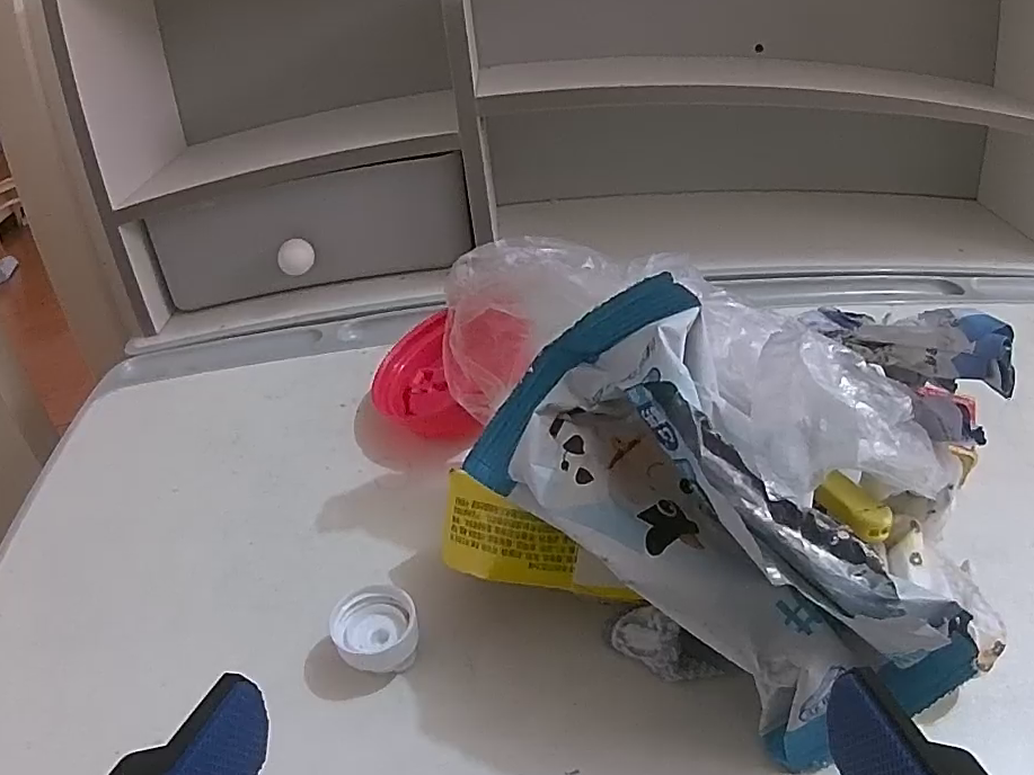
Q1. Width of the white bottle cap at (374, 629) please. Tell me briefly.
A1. Somewhere near 3.2 centimetres.

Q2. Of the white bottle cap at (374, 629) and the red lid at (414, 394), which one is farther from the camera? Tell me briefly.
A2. It's the red lid.

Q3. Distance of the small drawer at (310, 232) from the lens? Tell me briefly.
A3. The depth is 42.0 centimetres.

